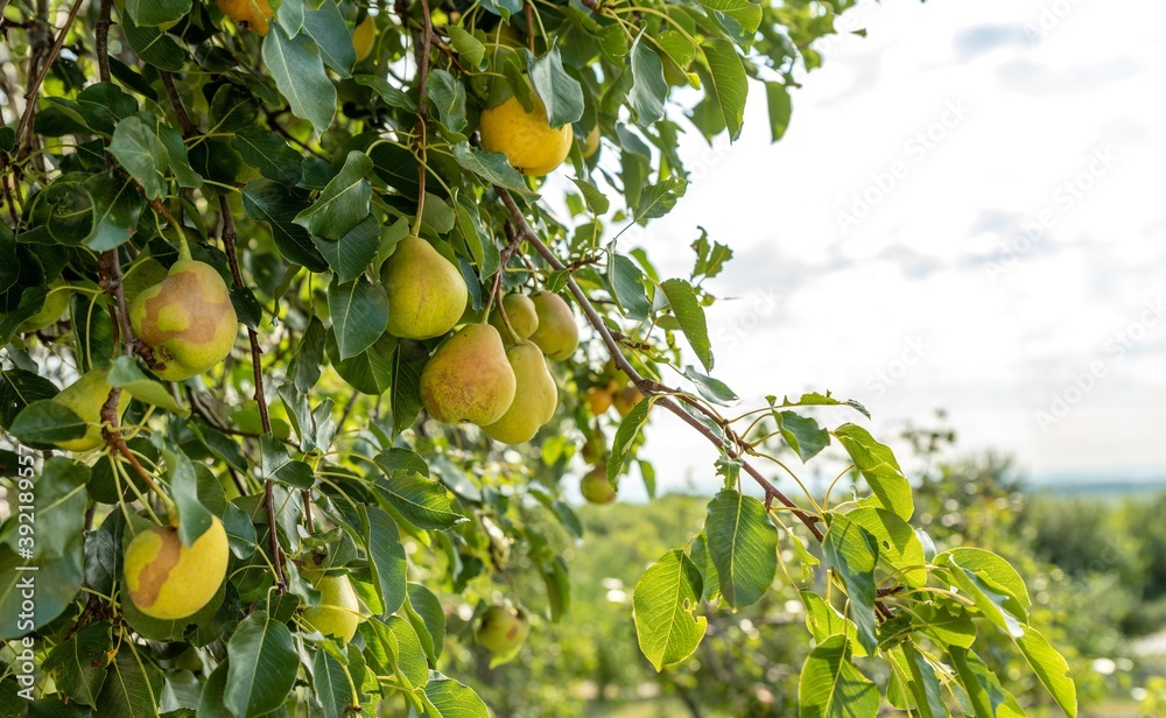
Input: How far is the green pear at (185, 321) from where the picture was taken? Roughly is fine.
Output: 731 mm.
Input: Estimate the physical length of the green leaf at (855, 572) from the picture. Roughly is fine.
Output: 88 mm.
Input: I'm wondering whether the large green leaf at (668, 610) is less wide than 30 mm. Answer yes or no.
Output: No.
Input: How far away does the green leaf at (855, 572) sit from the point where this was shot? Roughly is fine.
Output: 744 mm.
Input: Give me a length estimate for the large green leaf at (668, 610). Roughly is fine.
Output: 81 mm.
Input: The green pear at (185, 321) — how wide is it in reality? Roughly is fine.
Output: 68 mm.
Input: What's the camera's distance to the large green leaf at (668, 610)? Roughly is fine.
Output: 805 mm.
